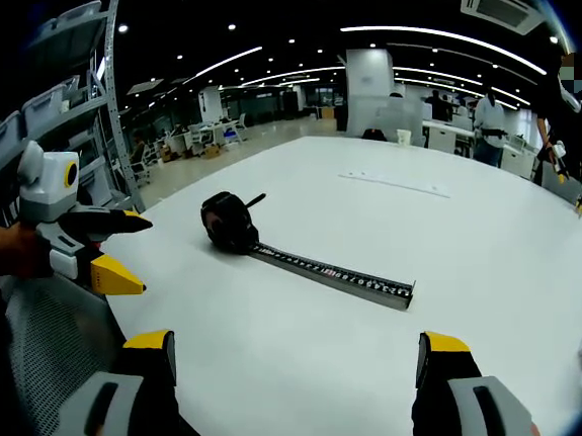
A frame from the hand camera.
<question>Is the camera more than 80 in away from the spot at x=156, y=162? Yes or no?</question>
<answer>yes</answer>
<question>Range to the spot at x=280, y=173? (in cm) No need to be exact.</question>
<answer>61 cm</answer>
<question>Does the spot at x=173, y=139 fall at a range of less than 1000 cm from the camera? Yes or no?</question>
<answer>yes</answer>
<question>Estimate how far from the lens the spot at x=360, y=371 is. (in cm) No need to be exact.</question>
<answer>15 cm</answer>
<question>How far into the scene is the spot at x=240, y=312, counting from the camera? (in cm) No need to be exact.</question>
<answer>22 cm</answer>
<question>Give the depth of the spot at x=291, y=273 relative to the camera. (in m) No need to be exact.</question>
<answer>0.27 m</answer>
